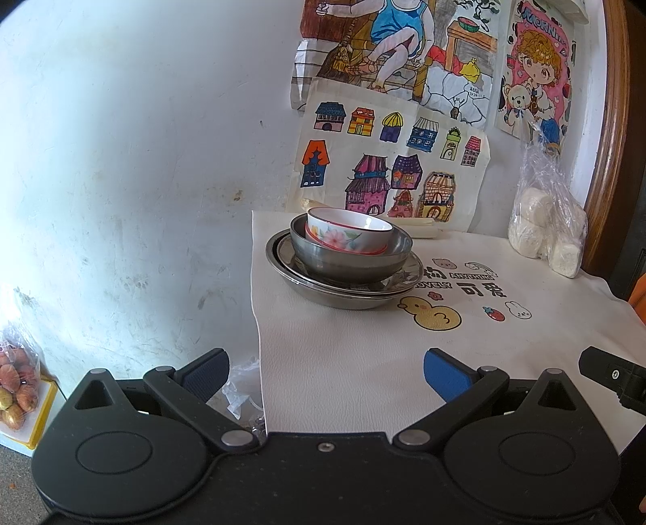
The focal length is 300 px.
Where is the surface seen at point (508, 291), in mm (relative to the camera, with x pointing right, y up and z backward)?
(266, -19, -384)

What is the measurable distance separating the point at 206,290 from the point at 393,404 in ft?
1.432

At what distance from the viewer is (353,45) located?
36.6 cm

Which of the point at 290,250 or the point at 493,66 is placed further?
the point at 493,66

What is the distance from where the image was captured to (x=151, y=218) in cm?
44.1

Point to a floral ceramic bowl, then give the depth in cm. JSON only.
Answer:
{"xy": [349, 234], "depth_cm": 26.6}

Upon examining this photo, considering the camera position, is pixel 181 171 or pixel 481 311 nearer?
pixel 481 311

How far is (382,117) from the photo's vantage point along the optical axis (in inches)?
17.22

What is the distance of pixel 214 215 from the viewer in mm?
466

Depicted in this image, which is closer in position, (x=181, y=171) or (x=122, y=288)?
(x=181, y=171)

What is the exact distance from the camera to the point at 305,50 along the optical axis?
0.355 metres

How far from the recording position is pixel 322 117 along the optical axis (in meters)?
0.420

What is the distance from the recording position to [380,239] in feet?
0.908

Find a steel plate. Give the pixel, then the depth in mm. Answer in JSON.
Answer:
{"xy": [343, 297], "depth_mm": 255}

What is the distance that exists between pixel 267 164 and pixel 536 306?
45.8 cm

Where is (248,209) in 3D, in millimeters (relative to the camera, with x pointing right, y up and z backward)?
(-127, 112, -474)

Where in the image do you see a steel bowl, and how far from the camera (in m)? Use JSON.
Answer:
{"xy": [347, 259], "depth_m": 0.270}

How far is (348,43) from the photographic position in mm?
362

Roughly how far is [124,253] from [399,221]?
19.23 inches

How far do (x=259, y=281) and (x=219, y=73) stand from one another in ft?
1.060
